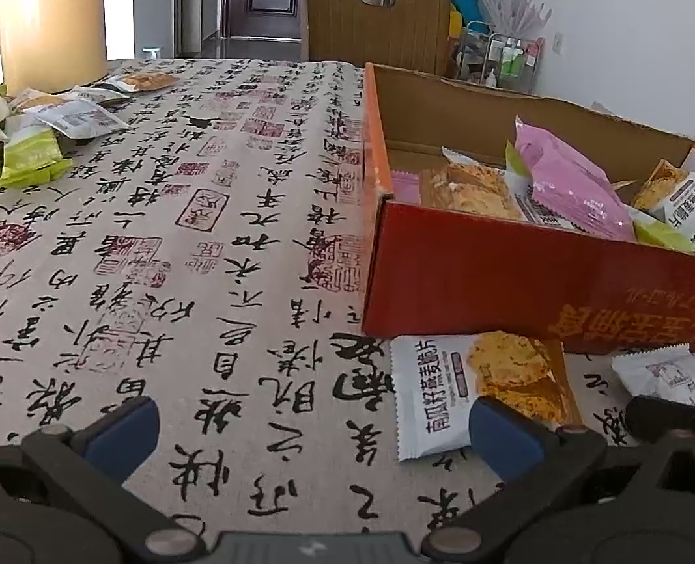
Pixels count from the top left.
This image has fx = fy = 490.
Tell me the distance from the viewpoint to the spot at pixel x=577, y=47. 154.7 cm.
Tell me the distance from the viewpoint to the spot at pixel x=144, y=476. 14.9 cm.
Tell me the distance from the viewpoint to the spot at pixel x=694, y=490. 7.0 cm.
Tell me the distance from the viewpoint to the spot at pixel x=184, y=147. 36.1 cm.
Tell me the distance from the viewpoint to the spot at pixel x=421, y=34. 109.6 cm.
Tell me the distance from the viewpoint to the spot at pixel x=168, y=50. 288.3 cm.
